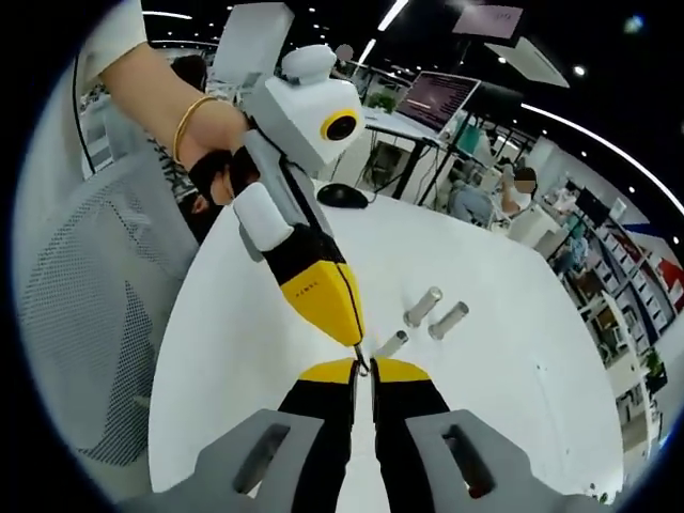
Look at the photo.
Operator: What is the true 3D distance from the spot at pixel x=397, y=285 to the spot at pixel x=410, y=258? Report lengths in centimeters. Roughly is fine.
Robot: Approximately 9 centimeters.
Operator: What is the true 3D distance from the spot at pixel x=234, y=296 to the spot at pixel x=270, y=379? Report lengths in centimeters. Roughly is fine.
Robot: Approximately 11 centimeters.
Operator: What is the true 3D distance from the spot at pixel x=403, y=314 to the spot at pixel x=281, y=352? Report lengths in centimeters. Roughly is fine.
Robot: Approximately 17 centimeters.
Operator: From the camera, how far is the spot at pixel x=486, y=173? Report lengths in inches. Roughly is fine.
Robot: Approximately 108 inches.
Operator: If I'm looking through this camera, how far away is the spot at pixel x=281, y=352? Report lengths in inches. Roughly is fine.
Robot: Approximately 8 inches.
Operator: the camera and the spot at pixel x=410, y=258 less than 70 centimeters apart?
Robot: Yes.
